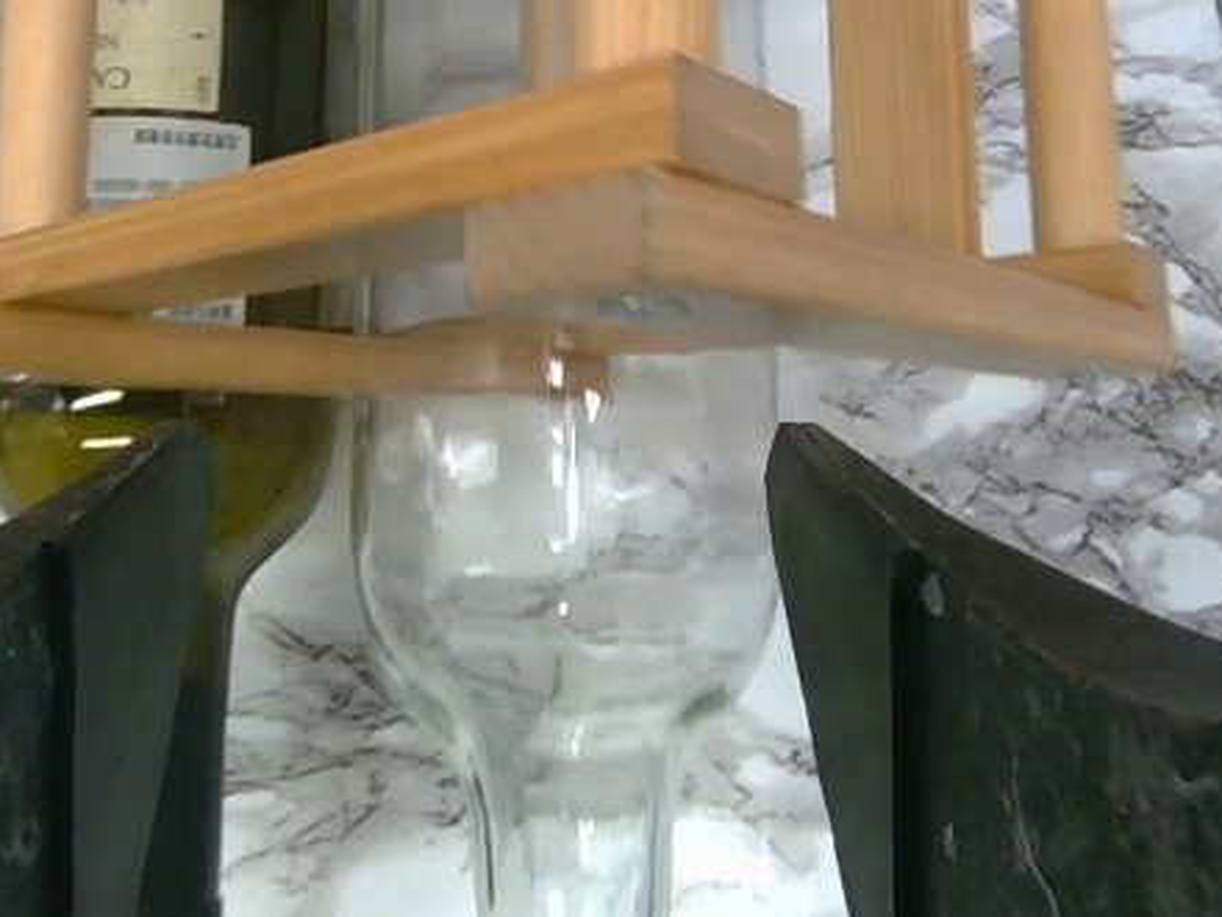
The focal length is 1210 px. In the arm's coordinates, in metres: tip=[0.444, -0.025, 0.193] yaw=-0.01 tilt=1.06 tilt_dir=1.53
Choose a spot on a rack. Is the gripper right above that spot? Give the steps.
Rack: pixel (606, 190)
Going straight down, the gripper lands at: (491, 467)
Gap right in the picture ≈ 0.008 m
Gap up in the picture ≈ 0.015 m
Picture right, in the arm's axes = (cos(yaw), sin(yaw)) = (cos(-0.01), sin(-0.01)) = (1.000, -0.010)
Picture up, in the arm's axes = (-sin(yaw), cos(yaw)) = (0.010, 1.000)
Move = gap right × picture right + gap up × picture up = 0.008 × (1.000, -0.010) + 0.015 × (0.010, 1.000) = (0.008, 0.015) m
Target = tip + move = (0.444, -0.025) + (0.008, 0.015) = (0.452, -0.010) m
Length of the move = √(0.008² + 0.015²) = 0.017 m
Lined up (within 0.02 m)? 0.017 < 0.02, so yes
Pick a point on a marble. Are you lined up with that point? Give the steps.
Marble: pixel (1148, 482)
Going straight down, the gripper lands at: (491, 467)
Gap right in the picture ≈ 0.182 m
Gap up in the picture ≈ 0.002 m
Picture right, in the arm's axes = (cos(yaw), sin(yaw)) = (cos(-0.01), sin(-0.01)) = (1.000, -0.010)
Picture up, in the arm's axes = (-sin(yaw), cos(yaw)) = (0.010, 1.000)
Move = gap right × picture right + gap up × picture up = 0.182 × (1.000, -0.010) + 0.002 × (0.010, 1.000) = (0.182, 0.000) m
Target = tip + move = (0.444, -0.025) + (0.182, 0.000) = (0.626, -0.025) m
Length of the move = √(0.182² + 0.000²) = 0.182 m
Lined up (within 0.02 m)? 0.182 ≥ 0.02, so no
